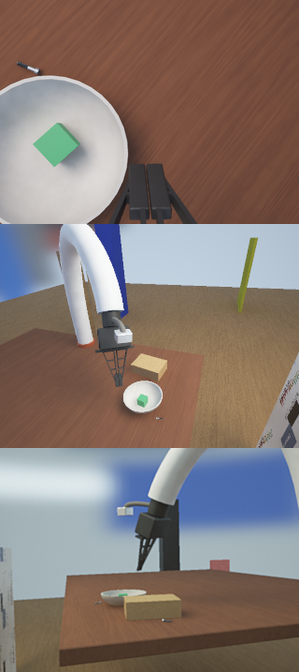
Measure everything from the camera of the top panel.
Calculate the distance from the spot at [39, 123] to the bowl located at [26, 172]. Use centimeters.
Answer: 4.6 centimeters
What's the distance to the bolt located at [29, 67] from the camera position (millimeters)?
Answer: 240 millimeters
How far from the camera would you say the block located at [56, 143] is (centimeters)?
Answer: 21.7 centimeters
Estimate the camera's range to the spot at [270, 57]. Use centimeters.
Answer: 28.9 centimeters
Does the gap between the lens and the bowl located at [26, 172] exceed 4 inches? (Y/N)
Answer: Y
